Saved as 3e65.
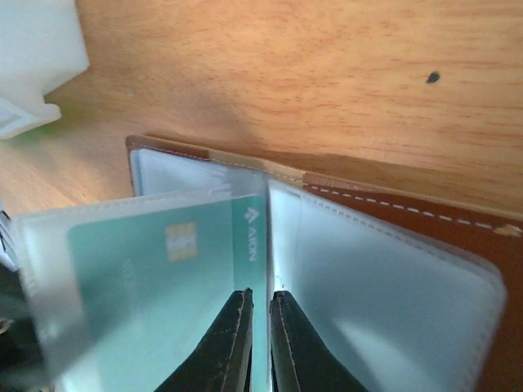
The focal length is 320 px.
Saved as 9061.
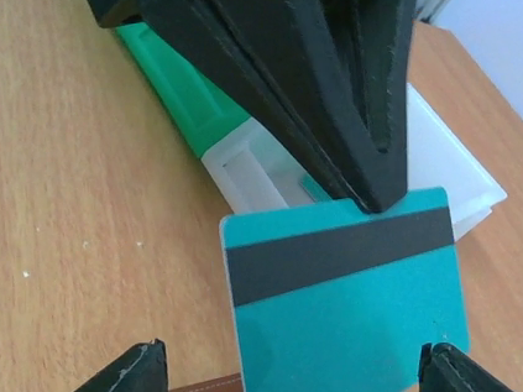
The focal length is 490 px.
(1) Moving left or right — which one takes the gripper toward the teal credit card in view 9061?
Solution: Right
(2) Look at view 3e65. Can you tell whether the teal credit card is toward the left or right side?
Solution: Left
